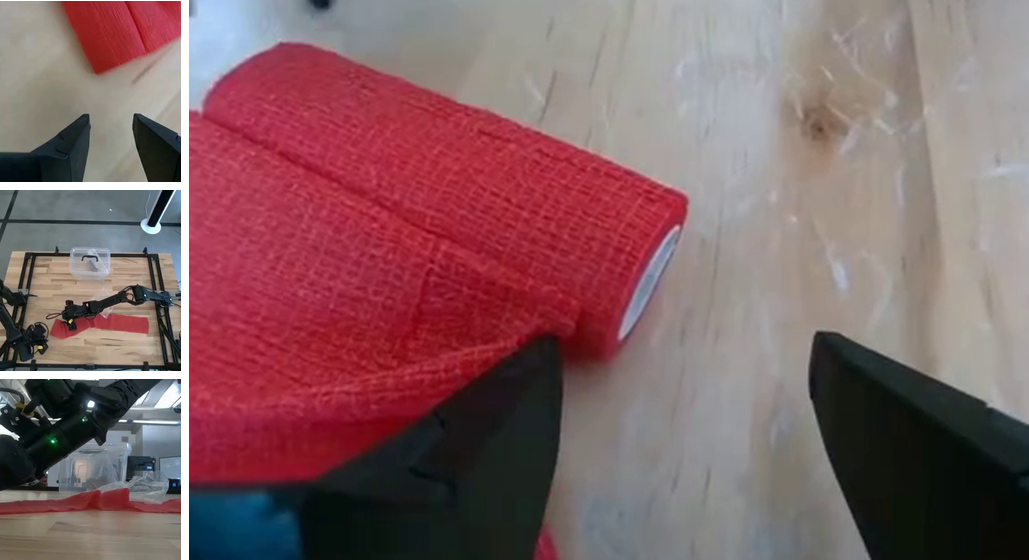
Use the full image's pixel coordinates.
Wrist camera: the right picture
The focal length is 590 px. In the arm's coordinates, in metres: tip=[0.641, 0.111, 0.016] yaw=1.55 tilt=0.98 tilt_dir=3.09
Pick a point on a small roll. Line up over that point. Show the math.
Small roll: pixel (488, 173)
Going straight down, the gripper lands at: (679, 393)
Gap right in the picture ≈ -0.040 m
Gap up in the picture ≈ 0.033 m
Picture right, in the arm's axes = (cos(yaw), sin(yaw)) = (cos(1.55), sin(1.55)) = (0.021, 1.000)
Picture up, in the arm's axes = (-sin(yaw), cos(yaw)) = (-1.000, 0.021)
Move = gap right × picture right + gap up × picture up = -0.040 × (0.021, 1.000) + 0.033 × (-1.000, 0.021) = (-0.034, -0.039) m
New position = tip + move = (0.641, 0.111) + (-0.034, -0.039) = (0.607, 0.072) m
Distance to move = √((-0.034)² + (-0.039)²) = 0.052 m
Already lined up (within 0.02 m)? 0.052 ≥ 0.02, so no
